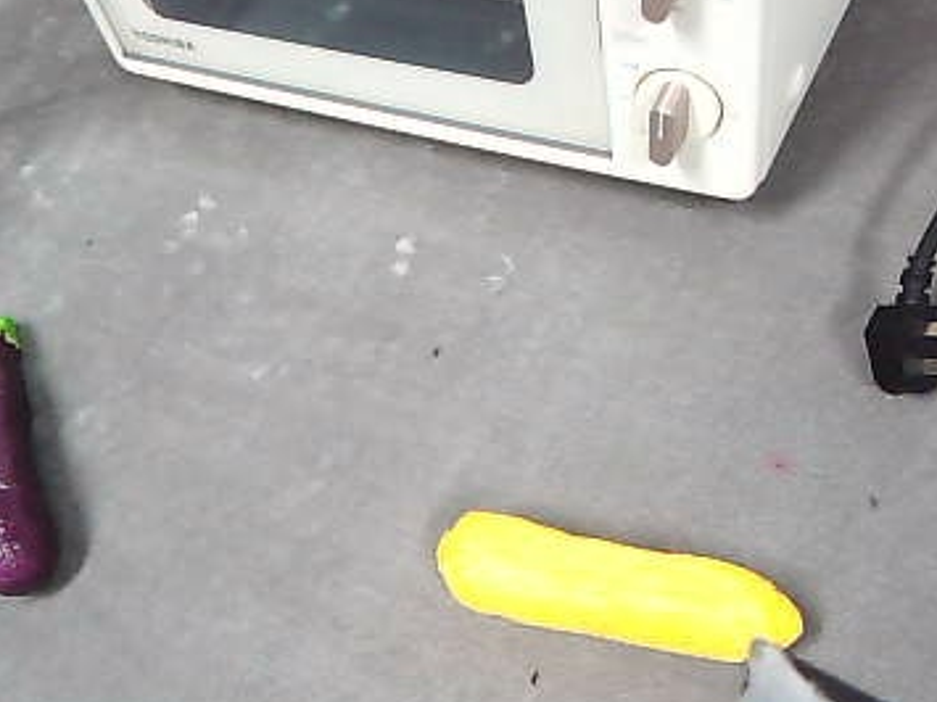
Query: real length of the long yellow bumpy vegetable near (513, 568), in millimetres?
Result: About 132 millimetres.
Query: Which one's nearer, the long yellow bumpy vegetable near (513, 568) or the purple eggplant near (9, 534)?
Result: Pretty sure it's the long yellow bumpy vegetable.
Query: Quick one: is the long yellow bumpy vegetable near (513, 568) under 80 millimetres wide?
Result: Yes
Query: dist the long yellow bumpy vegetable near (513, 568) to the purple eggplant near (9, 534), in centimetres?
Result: I get 22.0 centimetres.
